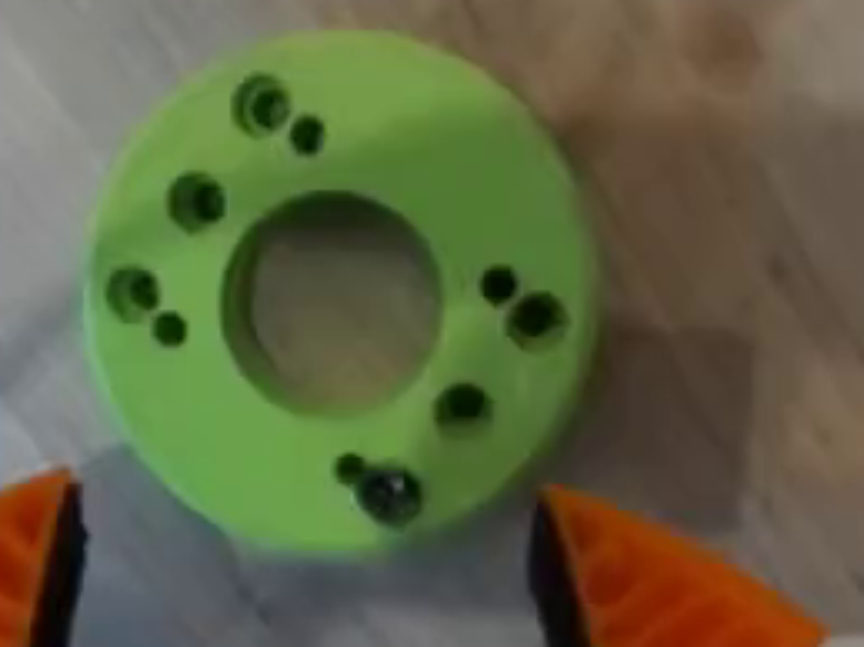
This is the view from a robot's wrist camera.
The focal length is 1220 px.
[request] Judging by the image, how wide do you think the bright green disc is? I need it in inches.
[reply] approximately 3.4 inches
